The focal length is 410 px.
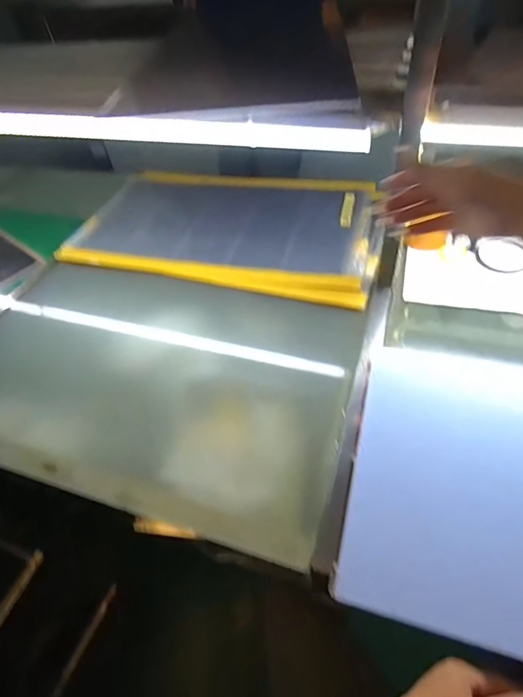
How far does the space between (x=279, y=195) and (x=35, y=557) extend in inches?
33.65

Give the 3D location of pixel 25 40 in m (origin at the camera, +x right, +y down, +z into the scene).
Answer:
(-0.950, -1.239, 1.635)

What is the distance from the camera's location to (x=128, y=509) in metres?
0.53

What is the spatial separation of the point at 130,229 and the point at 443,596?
2.887ft

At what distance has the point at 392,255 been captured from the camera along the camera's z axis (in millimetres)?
688

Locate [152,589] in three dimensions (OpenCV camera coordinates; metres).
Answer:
(-0.311, 0.687, 1.157)

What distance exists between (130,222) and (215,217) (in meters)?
0.20

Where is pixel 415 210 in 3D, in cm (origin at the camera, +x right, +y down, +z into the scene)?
(16.8, -15.1, 44.3)

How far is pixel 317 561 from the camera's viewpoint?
0.47 metres

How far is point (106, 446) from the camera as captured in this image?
2.032 feet

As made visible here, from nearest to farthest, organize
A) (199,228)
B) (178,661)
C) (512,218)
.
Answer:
(512,218) < (199,228) < (178,661)

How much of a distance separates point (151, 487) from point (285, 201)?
2.202ft

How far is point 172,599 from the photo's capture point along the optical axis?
3.894 feet

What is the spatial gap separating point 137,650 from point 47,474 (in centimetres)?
78.9

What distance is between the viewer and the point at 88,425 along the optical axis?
647mm

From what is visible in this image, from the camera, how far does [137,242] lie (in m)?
0.91

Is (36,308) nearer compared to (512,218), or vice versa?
(512,218)

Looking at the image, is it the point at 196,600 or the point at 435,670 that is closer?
the point at 435,670

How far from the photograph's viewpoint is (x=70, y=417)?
65.7cm

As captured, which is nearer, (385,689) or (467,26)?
(385,689)

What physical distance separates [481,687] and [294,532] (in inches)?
8.83

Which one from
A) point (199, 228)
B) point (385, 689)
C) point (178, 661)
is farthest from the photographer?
point (178, 661)

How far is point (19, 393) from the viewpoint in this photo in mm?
679
